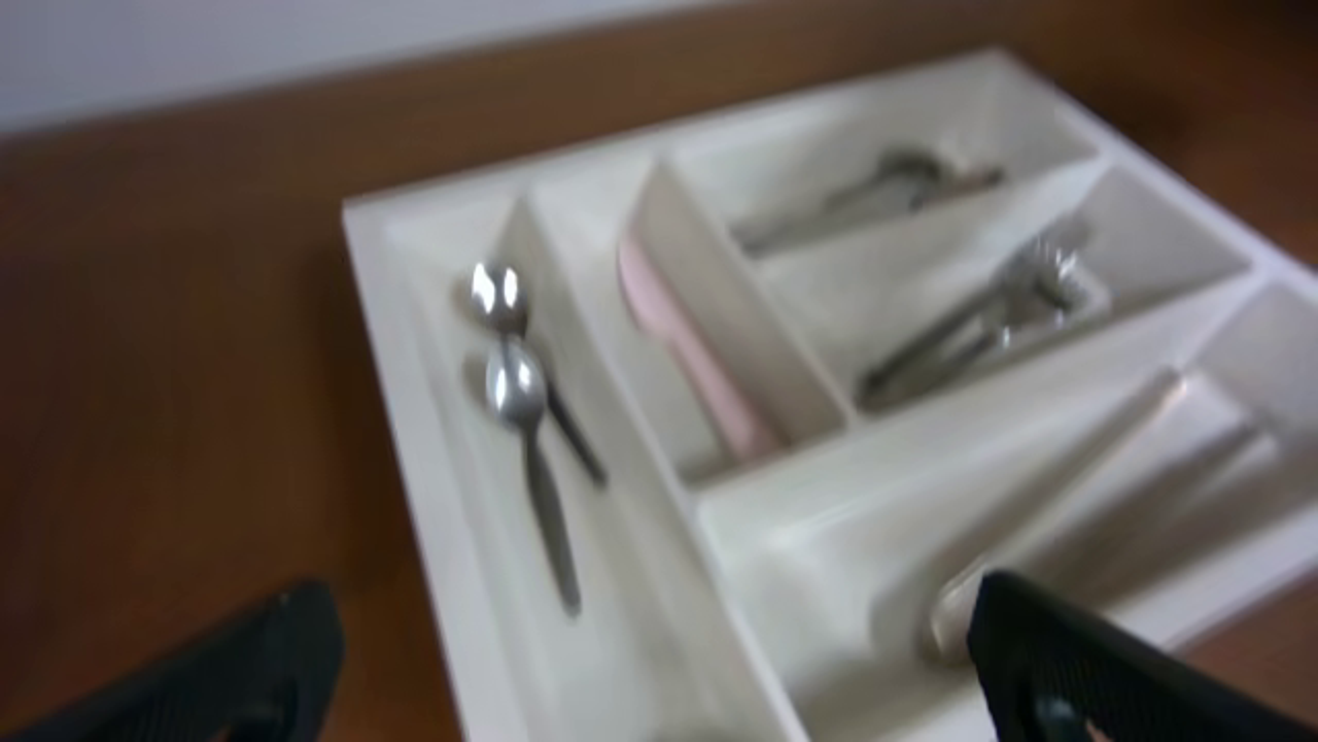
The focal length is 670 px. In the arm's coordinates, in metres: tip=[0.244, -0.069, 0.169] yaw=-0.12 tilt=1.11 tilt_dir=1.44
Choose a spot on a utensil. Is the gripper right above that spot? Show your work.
Utensil: pixel (501, 297)
Going straight down, the gripper lands: below the image
Gap right in the image ≈ -0.083 m
Gap up in the image ≈ 0.218 m
Image right, in the arm's axes = (cos(yaw), sin(yaw)) = (cos(-0.12), sin(-0.12)) = (0.993, -0.120)
Image up, in the arm's axes = (-sin(yaw), cos(yaw)) = (0.120, 0.993)
Move = gap right * image right + gap up * image up = -0.083 * (0.993, -0.120) + 0.218 * (0.120, 0.993) = (-0.056, 0.226) m
Goal = tip + move = (0.244, -0.069) + (-0.056, 0.226) = (0.188, 0.157) m
Distance to move = sqrt((-0.056)^2 + 0.226^2) = 0.233 m
Lined up (within 0.02 m)? 0.233 >= 0.02, so no
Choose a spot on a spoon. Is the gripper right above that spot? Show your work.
Spoon: pixel (515, 378)
Going straight down, the gripper lands: below the image
Gap right in the image ≈ -0.067 m
Gap up in the image ≈ 0.162 m
Image right, in the arm's axes = (cos(yaw), sin(yaw)) = (cos(-0.12), sin(-0.12)) = (0.993, -0.120)
Image up, in the arm's axes = (-sin(yaw), cos(yaw)) = (0.120, 0.993)
Move = gap right * image right + gap up * image up = -0.067 * (0.993, -0.120) + 0.162 * (0.120, 0.993) = (-0.047, 0.169) m
Goal = tip + move = (0.244, -0.069) + (-0.047, 0.169) = (0.197, 0.100) m
Distance to move = sqrt((-0.047)^2 + 0.169^2) = 0.175 m
Lined up (within 0.02 m)? 0.175 >= 0.02, so no
